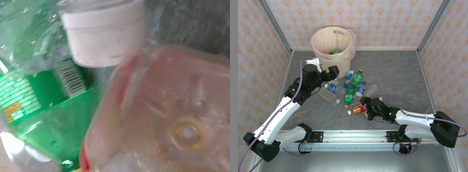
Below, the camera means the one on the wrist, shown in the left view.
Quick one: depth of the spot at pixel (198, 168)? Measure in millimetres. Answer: 70 mm
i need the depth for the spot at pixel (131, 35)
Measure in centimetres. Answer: 9.4 cm
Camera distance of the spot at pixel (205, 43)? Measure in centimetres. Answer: 11.0 cm
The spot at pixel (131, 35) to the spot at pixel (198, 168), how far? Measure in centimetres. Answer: 4.8 cm
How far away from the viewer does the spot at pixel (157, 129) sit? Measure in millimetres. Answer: 77 mm
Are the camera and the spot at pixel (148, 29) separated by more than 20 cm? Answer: Nope
